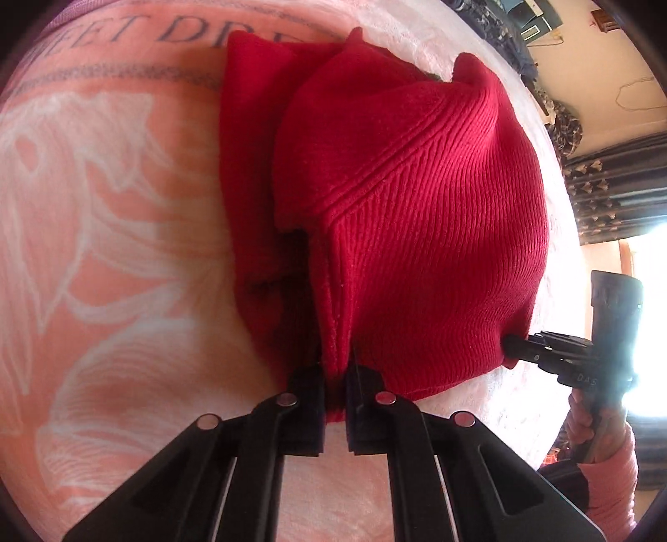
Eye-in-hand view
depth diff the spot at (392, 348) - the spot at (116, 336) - 2 inches
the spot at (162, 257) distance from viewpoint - 4 inches
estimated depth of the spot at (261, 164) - 4 inches
